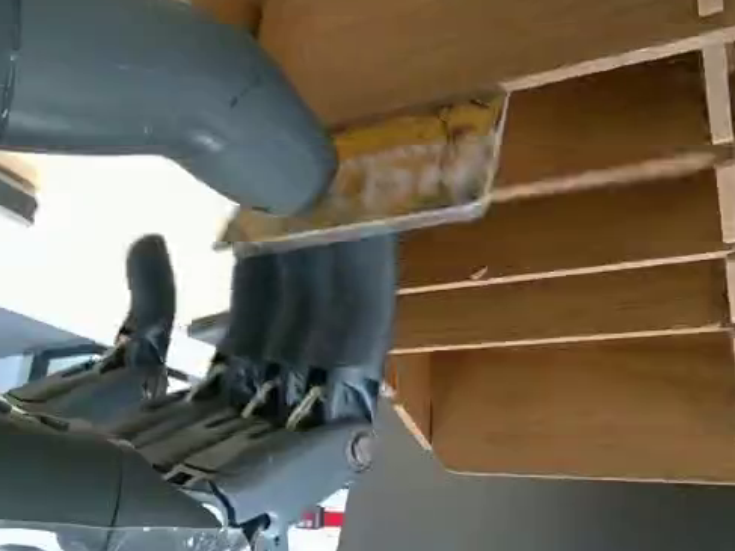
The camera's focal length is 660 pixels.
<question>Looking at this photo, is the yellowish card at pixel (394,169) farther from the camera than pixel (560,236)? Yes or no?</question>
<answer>no</answer>
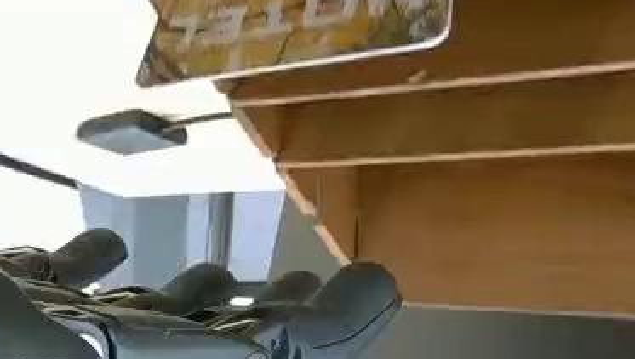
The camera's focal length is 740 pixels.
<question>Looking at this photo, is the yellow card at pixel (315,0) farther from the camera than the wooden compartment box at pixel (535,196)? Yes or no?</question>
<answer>no</answer>
